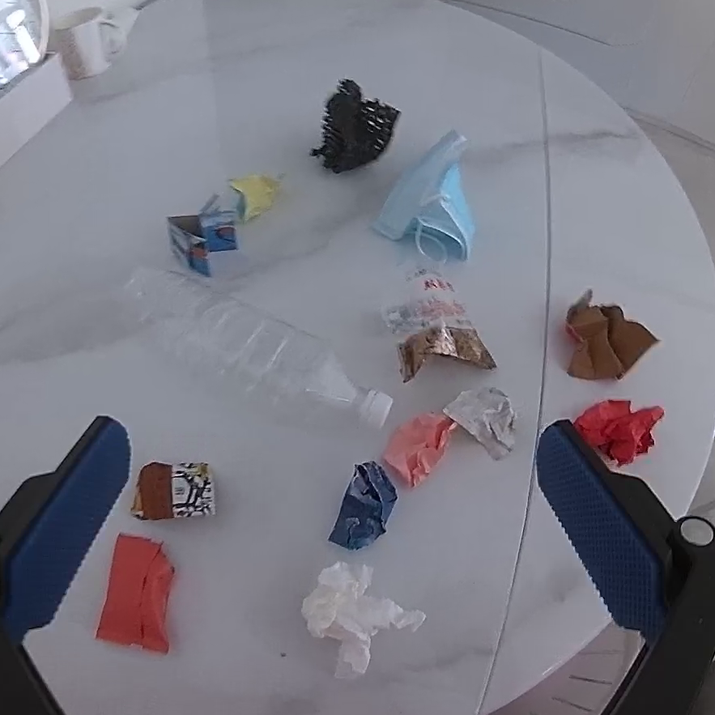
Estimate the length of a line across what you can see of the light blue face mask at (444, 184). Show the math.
Physical span: about 11.9 cm
Edge pixels: (417, 247), (465, 139)
Span in the image = sqrt((465 - 417)^2 + (247 - 139)^2) = 118 px
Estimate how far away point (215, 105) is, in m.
0.63
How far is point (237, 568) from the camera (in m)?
0.31
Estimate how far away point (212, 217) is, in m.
0.44
